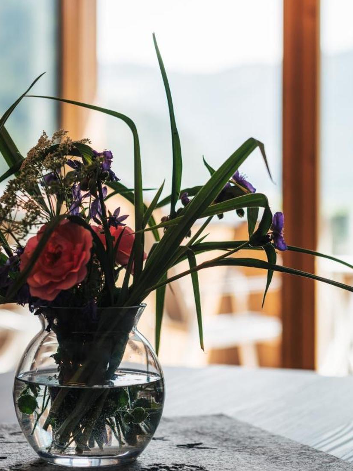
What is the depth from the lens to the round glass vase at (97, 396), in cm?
80.4
